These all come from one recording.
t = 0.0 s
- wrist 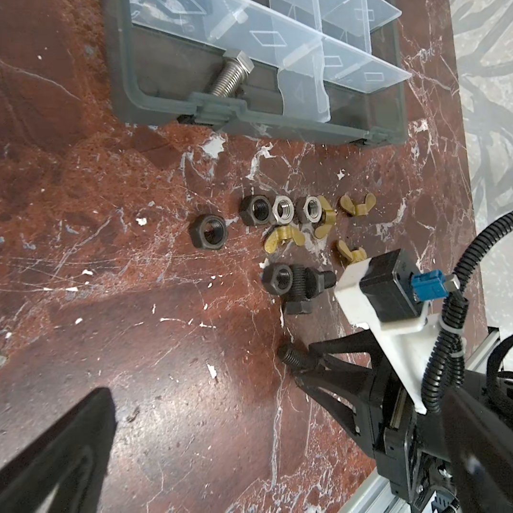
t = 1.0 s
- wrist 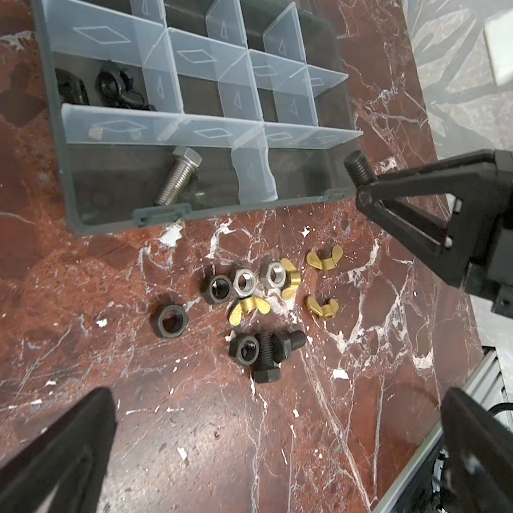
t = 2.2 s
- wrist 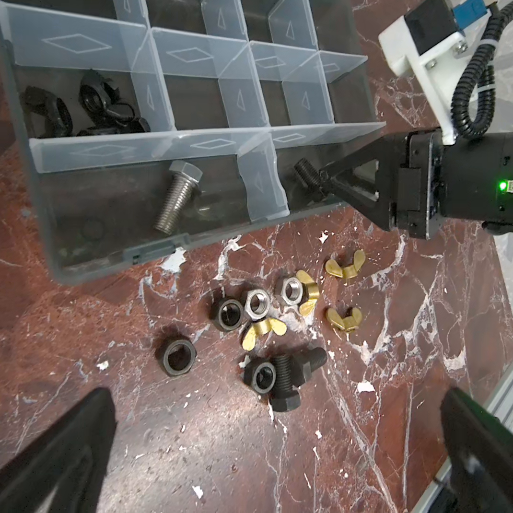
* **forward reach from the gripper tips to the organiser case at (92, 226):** 13.2 cm.
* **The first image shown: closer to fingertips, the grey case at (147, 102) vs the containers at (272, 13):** The grey case.
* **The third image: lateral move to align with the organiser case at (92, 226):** Left by 12.4 cm.
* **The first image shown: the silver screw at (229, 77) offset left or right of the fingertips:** Left by 3.6 cm.
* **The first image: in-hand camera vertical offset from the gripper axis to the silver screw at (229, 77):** Up by 7.1 cm.
